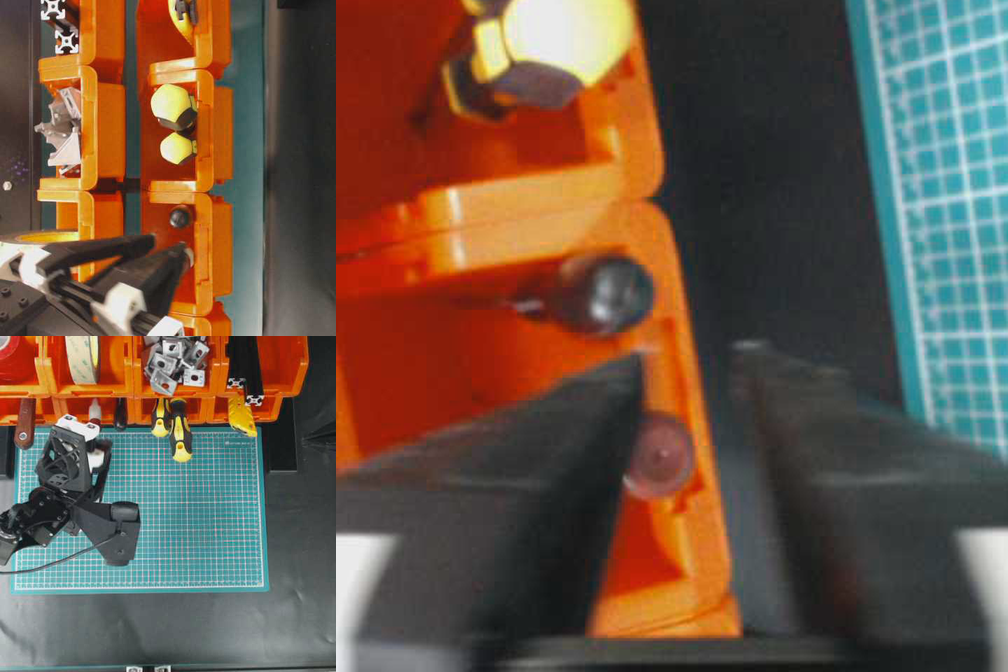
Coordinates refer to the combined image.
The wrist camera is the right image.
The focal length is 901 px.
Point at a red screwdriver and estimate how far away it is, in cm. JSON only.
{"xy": [658, 460], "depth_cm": 19.7}
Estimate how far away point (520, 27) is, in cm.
18.6
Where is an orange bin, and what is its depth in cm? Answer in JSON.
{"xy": [438, 220], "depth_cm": 21.5}
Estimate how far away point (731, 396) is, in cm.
43.5
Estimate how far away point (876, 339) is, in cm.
36.5
